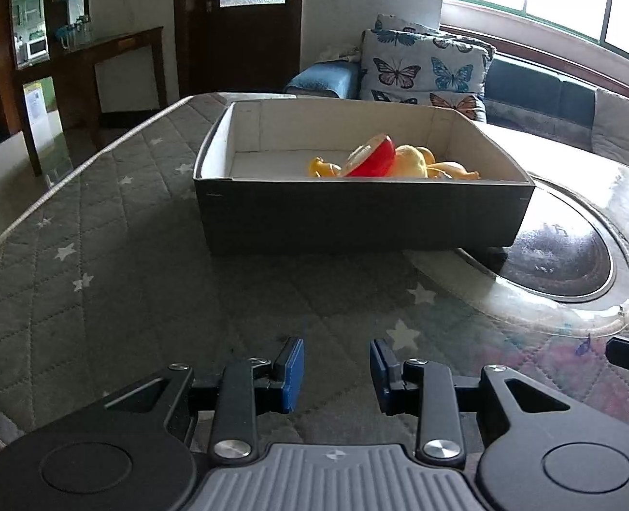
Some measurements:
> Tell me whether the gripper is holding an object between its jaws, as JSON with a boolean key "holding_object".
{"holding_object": false}
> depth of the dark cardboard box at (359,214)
Maybe 268 millimetres.
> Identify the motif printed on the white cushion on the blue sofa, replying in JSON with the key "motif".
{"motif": "butterflies"}
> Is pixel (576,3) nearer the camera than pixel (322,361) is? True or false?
false
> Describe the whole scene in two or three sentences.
A black two-jawed gripper with blue pads faces an open box, dark outside and pale inside, that holds a few yellow items and a red and white one. The box rests on a grey quilted cover with white stars, next to a shiny surface with a dark round panel. Behind it are a blue sofa with cushions, a window, a dark door and a wooden table.
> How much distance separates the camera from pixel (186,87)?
Its depth is about 2166 millimetres.
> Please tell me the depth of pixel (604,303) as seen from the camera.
Close to 255 millimetres.
